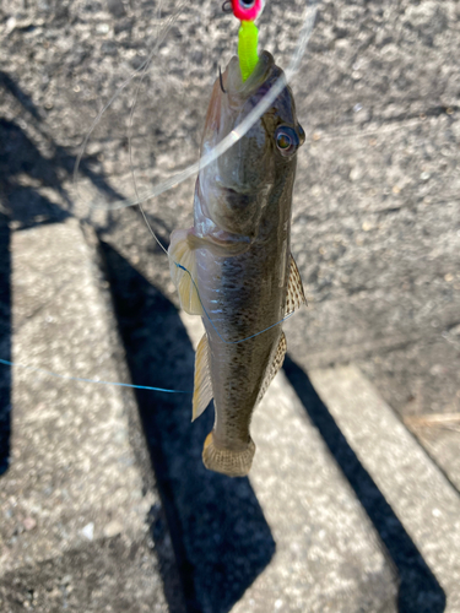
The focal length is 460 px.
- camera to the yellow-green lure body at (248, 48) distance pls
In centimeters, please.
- Somewhere near 14.5cm.
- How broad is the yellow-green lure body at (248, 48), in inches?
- 0.2in
